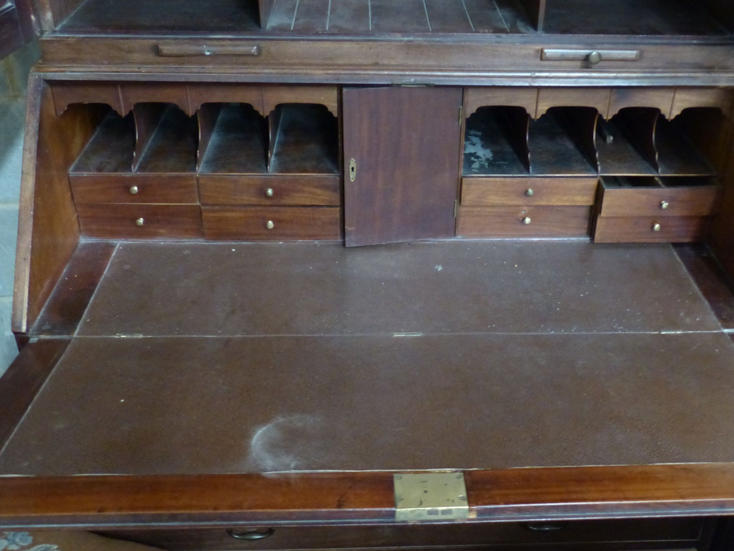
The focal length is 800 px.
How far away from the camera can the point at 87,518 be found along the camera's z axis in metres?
1.09

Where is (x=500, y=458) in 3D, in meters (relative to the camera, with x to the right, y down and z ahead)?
(0.20, 0.27, 1.16)

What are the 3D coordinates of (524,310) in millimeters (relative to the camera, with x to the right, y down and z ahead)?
(292, 64, 1464)

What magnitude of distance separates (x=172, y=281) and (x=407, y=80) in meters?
0.58

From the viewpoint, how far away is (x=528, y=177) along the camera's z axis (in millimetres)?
1582

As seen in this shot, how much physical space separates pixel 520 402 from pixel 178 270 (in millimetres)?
718

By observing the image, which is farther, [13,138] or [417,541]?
[13,138]

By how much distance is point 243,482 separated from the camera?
3.73ft

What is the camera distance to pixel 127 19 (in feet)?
4.96

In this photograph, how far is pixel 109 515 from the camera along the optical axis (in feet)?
3.58

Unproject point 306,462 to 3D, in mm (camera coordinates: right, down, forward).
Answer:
(-86, 269, 1163)

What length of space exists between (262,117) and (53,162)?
40 cm

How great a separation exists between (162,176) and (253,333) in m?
0.39

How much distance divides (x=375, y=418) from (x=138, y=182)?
27.6 inches

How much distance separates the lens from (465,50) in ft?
4.78

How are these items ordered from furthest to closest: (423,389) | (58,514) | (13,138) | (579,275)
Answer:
(13,138) → (579,275) → (423,389) → (58,514)

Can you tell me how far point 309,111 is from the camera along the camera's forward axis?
1787mm

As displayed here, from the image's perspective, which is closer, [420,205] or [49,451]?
[49,451]

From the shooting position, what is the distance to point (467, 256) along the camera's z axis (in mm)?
1613

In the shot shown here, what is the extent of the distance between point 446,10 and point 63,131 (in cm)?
78

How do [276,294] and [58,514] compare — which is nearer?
[58,514]

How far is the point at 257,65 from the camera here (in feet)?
4.78

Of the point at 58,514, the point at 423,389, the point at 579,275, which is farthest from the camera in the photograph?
the point at 579,275
